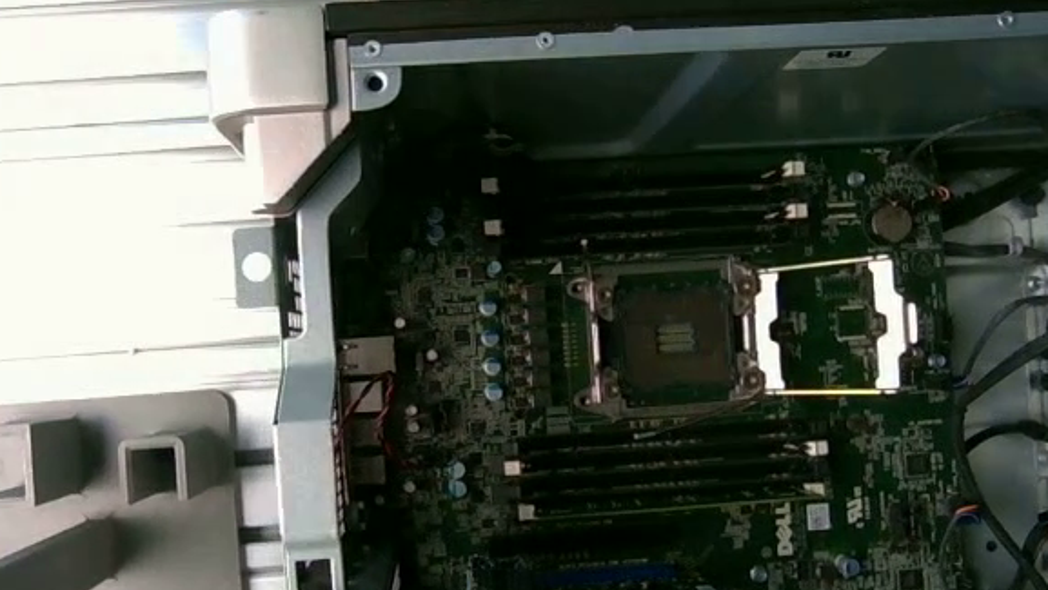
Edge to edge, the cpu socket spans 0.084 m.
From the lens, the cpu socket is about 0.359 m away.
